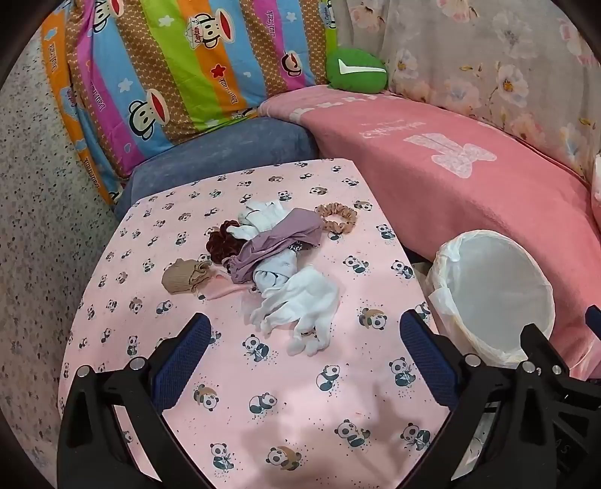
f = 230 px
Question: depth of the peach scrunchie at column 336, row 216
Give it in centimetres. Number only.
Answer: 40.9

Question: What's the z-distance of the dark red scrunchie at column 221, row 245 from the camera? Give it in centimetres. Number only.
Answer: 34.9

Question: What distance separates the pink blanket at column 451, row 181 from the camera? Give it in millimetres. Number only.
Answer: 404

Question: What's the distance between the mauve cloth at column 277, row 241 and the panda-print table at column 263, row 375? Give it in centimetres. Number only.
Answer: 16.4

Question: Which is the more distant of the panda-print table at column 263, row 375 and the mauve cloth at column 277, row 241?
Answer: mauve cloth

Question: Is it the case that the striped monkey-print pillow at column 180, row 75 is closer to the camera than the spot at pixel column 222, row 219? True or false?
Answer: False

